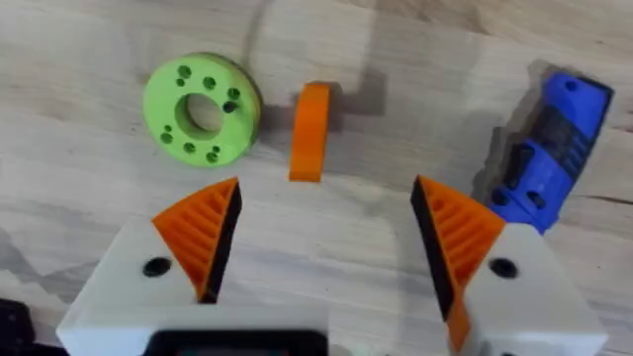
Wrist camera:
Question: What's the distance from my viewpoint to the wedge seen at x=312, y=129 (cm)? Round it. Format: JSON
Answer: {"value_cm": 23}

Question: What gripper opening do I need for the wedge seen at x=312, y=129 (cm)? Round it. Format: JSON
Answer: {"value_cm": 2}

